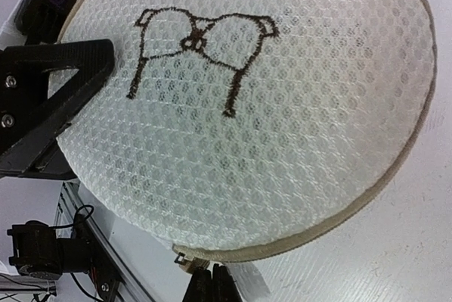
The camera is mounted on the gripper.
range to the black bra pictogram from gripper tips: 9.3 centimeters.
